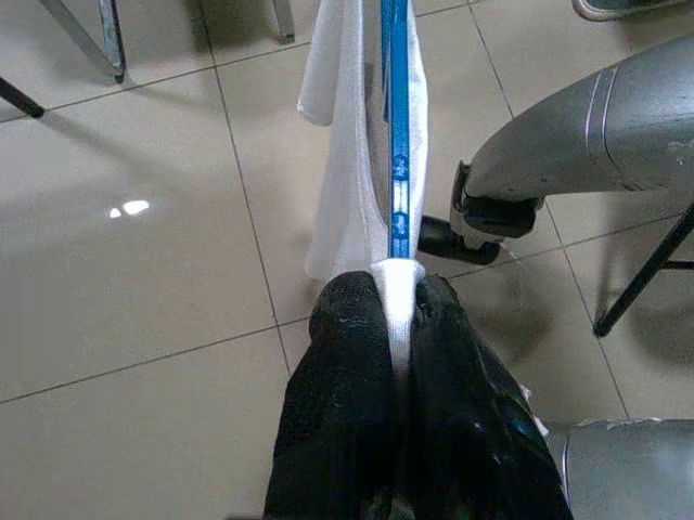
The 3D distance between point (182, 88) and point (206, 452) comes to 70.7 cm.
The z-distance from the camera to point (182, 88) is 88.9 cm.
Between point (657, 54) and point (182, 182), the object deeper in the scene is point (182, 182).
Point (293, 232) appears at a camera distance of 84.6 cm.
Depth comparison of point (227, 42) and point (206, 452): the farther is point (227, 42).
In camera coordinates, point (239, 49) has a depth of 91.0 cm.
